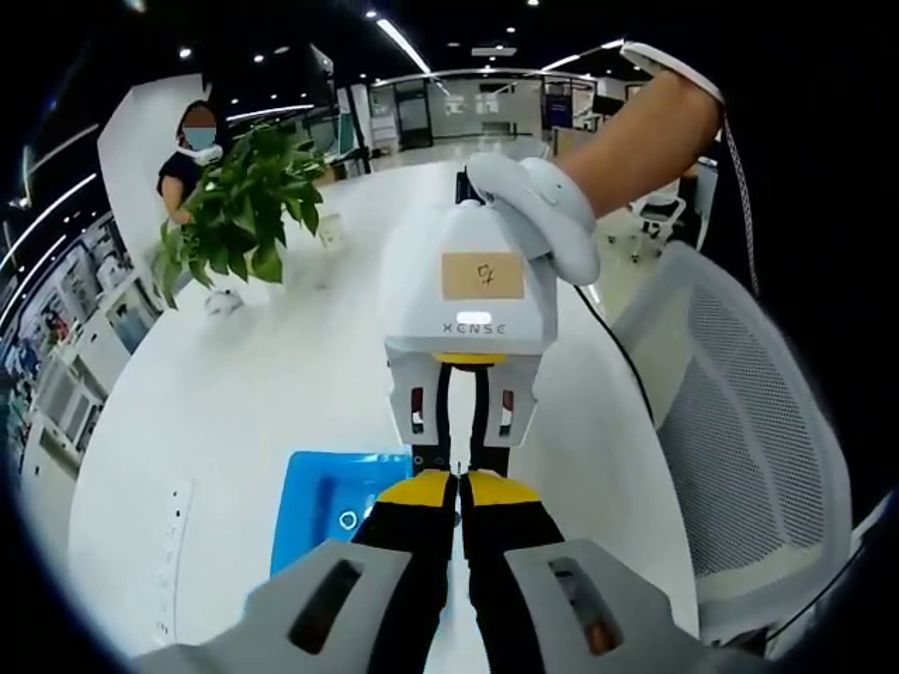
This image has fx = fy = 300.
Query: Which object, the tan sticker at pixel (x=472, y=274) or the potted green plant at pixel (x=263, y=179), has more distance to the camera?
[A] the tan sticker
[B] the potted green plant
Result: [B] the potted green plant
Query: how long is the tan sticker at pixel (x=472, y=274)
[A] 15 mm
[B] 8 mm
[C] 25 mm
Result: [C] 25 mm
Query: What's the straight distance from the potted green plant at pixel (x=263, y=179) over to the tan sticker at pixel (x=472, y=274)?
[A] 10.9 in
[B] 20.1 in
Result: [B] 20.1 in
